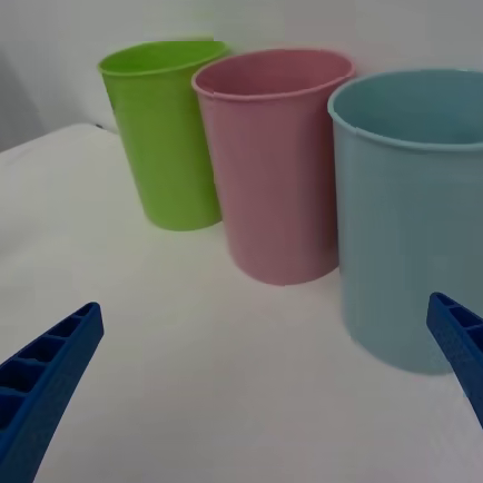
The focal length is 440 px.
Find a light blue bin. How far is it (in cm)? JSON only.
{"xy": [422, 185], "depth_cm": 27.9}
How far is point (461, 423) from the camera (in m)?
0.334
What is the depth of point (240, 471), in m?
0.319
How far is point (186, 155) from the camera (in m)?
0.527
